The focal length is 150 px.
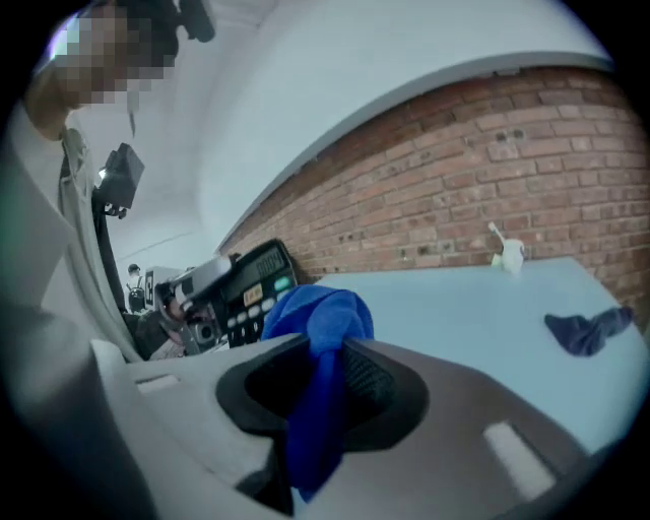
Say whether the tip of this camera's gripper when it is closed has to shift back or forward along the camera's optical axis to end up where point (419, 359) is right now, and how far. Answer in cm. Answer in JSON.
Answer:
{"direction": "back", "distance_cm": 4.2}

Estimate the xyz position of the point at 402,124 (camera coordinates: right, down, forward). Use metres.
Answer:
(0.292, -0.515, 0.439)

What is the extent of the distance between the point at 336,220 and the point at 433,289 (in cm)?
56.7

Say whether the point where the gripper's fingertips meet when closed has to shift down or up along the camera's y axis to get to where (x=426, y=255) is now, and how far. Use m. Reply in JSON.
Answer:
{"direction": "up", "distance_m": 0.070}

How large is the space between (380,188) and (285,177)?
574mm

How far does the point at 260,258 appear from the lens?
0.523 ft

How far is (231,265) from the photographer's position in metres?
0.160

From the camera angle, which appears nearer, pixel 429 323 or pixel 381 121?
pixel 429 323

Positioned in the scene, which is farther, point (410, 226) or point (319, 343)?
point (410, 226)

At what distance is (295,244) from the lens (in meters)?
1.136

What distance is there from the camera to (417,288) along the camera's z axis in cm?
49.8

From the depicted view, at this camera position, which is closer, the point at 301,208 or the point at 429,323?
the point at 429,323

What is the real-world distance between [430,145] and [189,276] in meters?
0.740

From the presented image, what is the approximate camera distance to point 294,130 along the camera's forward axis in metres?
0.601

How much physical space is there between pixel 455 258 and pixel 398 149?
48.0cm

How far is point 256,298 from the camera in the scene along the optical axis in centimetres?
15.7

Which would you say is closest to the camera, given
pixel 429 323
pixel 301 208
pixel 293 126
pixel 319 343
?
pixel 319 343

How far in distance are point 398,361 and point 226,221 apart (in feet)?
6.720

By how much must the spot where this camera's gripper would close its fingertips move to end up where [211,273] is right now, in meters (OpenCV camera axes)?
(-0.125, -0.036, 0.048)

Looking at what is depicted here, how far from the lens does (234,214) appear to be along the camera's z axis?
1.416 metres

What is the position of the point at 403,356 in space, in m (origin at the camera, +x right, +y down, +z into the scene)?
(0.041, 0.052, 0.069)

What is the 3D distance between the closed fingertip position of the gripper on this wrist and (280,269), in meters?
0.076

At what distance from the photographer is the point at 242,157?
3.171 feet

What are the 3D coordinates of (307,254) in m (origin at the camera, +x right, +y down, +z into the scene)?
(-0.133, -0.036, 1.086)

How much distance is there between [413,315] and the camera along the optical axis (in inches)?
15.38

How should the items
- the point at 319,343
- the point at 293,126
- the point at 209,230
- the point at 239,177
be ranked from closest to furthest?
1. the point at 319,343
2. the point at 293,126
3. the point at 239,177
4. the point at 209,230

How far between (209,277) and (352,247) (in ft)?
2.363
